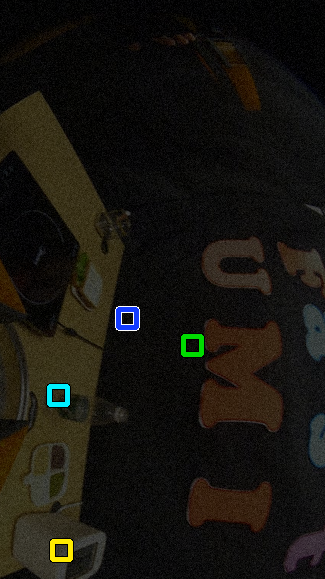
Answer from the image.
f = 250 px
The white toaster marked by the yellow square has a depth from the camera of 19.3 cm.
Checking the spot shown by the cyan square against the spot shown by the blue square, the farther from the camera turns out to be the spot shown by the blue square.
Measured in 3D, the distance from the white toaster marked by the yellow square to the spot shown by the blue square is 79.6 cm.
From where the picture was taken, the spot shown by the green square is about 80.3 cm away.
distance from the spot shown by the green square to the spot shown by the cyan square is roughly 52.2 cm
